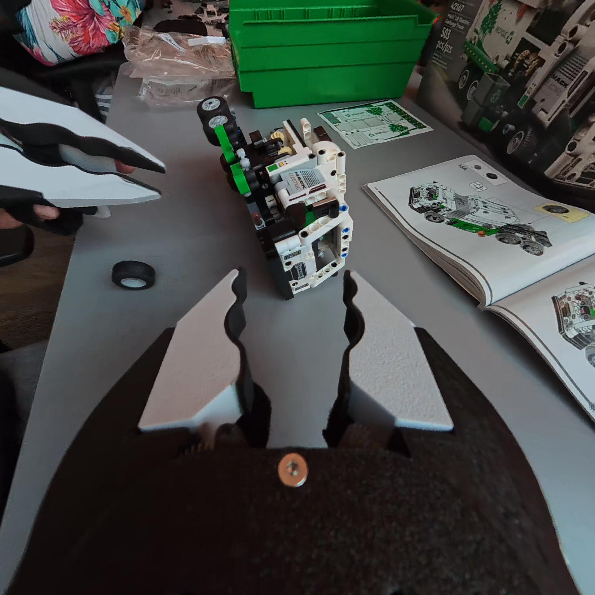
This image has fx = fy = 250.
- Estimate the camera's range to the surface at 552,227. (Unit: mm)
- Around 248 mm.
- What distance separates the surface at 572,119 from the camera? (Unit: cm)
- Looks like 26.3 cm.
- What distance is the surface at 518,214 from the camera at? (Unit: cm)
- 27.0 cm.
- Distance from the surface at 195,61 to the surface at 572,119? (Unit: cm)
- Close to 50.4 cm.
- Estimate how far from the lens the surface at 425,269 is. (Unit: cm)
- It's roughly 24.4 cm from the lens.
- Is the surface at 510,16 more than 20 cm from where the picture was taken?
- Yes.
